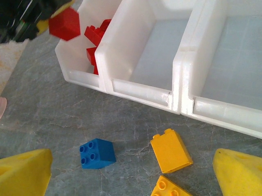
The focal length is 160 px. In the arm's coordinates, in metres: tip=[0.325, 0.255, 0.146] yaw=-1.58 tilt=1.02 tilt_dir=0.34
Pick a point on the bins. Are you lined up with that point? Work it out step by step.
Bins: at (141, 92)
Going straight down, the gripper lands at: (176, 165)
Error right in the image ~ -0.033 m
Error up in the image ~ 0.092 m
Image right, in the arm's axes = (cos(yaw), sin(yaw)) = (cos(-1.58), sin(-1.58)) = (-0.009, -1.000)
Image up, in the arm's axes = (-sin(yaw), cos(yaw)) = (1.000, -0.009)
Move = error right * image right + error up * image up = -0.033 * (-0.009, -1.000) + 0.092 * (1.000, -0.009) = (0.092, 0.032) m
Goal = tip + move = (0.325, 0.255) + (0.092, 0.032) = (0.417, 0.287) m
Distance to move = sqrt(0.092**2 + 0.032**2) = 0.097 m
Lined up (within 0.02 m)? 0.097 >= 0.02, so no
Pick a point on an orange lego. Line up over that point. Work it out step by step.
Orange lego: at (171, 150)
Going straight down, the gripper lands at: (176, 165)
Error right in the image ~ -0.004 m
Error up in the image ~ 0.016 m
Image right, in the arm's axes = (cos(yaw), sin(yaw)) = (cos(-1.58), sin(-1.58)) = (-0.009, -1.000)
Image up, in the arm's axes = (-sin(yaw), cos(yaw)) = (1.000, -0.009)
Move = error right * image right + error up * image up = -0.004 * (-0.009, -1.000) + 0.016 * (1.000, -0.009) = (0.016, 0.004) m
Goal = tip + move = (0.325, 0.255) + (0.016, 0.004) = (0.341, 0.259) m
Distance to move = sqrt(0.016**2 + 0.004**2) = 0.016 m
Lined up to begin with (within 0.02 m)? 0.016 < 0.02, so yes
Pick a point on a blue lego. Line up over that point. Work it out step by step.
Blue lego: at (97, 153)
Going straight down, the gripper lands at: (176, 165)
Error right in the image ~ -0.101 m
Error up in the image ~ 0.017 m
Image right, in the arm's axes = (cos(yaw), sin(yaw)) = (cos(-1.58), sin(-1.58)) = (-0.009, -1.000)
Image up, in the arm's axes = (-sin(yaw), cos(yaw)) = (1.000, -0.009)
Move = error right * image right + error up * image up = -0.101 * (-0.009, -1.000) + 0.017 * (1.000, -0.009) = (0.018, 0.101) m
Goal = tip + move = (0.325, 0.255) + (0.018, 0.101) = (0.343, 0.356) m
Distance to move = sqrt(0.018**2 + 0.101**2) = 0.103 m
Lined up to begin with (within 0.02 m)? 0.103 >= 0.02, so no
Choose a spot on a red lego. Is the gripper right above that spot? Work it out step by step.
Red lego: at (64, 23)
Going straight down, the gripper lands at: (176, 165)
Error right in the image ~ -0.076 m
Error up in the image ~ 0.140 m
Image right, in the arm's axes = (cos(yaw), sin(yaw)) = (cos(-1.58), sin(-1.58)) = (-0.009, -1.000)
Image up, in the arm's axes = (-sin(yaw), cos(yaw)) = (1.000, -0.009)
Move = error right * image right + error up * image up = -0.076 * (-0.009, -1.000) + 0.140 * (1.000, -0.009) = (0.141, 0.075) m
Goal = tip + move = (0.325, 0.255) + (0.141, 0.075) = (0.466, 0.330) m
Distance to move = sqrt(0.141**2 + 0.075**2) = 0.160 m
Lined up (within 0.02 m)? 0.160 >= 0.02, so no
